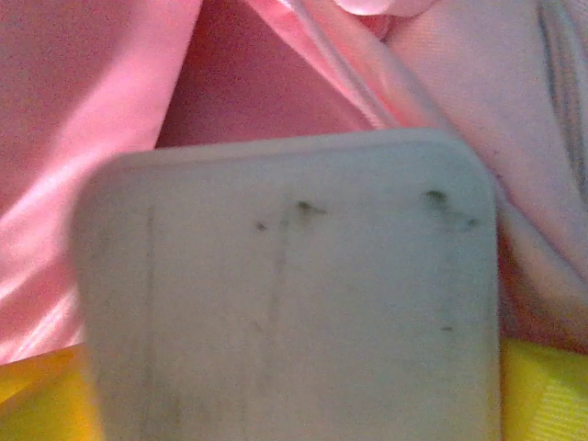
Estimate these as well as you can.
Tell me how far into the scene pixel (70, 417) sits, measured from the camera.
Answer:
7 centimetres
Find the depth of pixel (432, 148).
Answer:
7 centimetres
Depth of pixel (112, 337) from the viewer?
Answer:
7 centimetres
Camera distance of pixel (468, 320)?
Answer:
7 centimetres
What's the camera's distance to pixel (254, 241)?
Answer:
7 centimetres
What distance is pixel (389, 386) from the camera at?
Answer:
7 centimetres
